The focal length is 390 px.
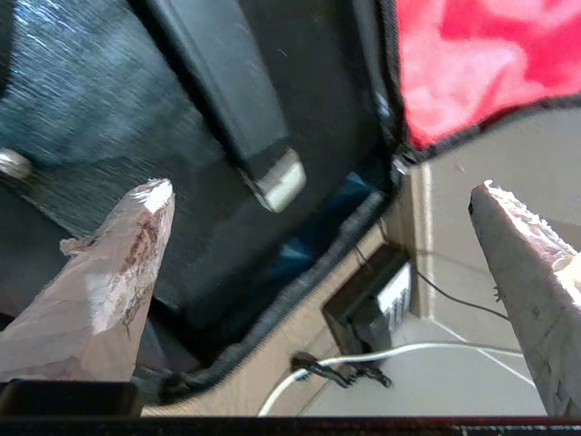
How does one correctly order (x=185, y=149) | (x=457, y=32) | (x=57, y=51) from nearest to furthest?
(x=57, y=51) → (x=185, y=149) → (x=457, y=32)

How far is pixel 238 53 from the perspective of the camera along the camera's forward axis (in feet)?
0.538

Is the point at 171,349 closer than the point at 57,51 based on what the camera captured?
No

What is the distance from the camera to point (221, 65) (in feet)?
0.530

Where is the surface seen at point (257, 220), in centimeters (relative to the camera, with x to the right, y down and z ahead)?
(-1.9, 0.1, 22.5)

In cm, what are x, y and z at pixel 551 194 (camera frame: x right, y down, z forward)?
(26.4, -2.4, 39.1)

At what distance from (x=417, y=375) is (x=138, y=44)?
2.386 ft

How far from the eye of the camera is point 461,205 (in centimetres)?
49.8

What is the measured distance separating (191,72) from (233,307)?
12.9 cm

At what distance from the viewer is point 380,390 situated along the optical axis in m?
0.711

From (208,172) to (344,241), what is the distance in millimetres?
97

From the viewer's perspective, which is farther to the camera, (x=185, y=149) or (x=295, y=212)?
(x=295, y=212)

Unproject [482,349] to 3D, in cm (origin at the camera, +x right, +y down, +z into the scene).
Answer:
(34.7, 23.7, 69.9)

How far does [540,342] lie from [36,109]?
16.3cm

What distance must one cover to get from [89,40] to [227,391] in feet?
1.668

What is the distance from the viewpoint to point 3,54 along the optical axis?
0.398ft

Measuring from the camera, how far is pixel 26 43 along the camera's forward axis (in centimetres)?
12.4

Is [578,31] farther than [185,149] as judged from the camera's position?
Yes

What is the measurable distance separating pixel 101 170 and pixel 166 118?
0.110 feet

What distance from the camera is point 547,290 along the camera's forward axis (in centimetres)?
8.3

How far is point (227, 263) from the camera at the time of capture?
22.2cm

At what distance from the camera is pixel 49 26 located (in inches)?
4.95

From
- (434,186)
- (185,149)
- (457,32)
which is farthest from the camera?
(434,186)
